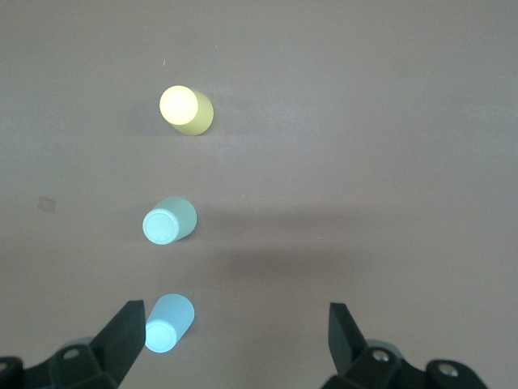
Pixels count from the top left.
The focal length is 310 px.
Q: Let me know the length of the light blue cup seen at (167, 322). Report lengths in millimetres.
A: 102 mm
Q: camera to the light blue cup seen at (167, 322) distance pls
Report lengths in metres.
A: 0.49 m
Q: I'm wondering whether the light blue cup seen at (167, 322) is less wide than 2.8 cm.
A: no
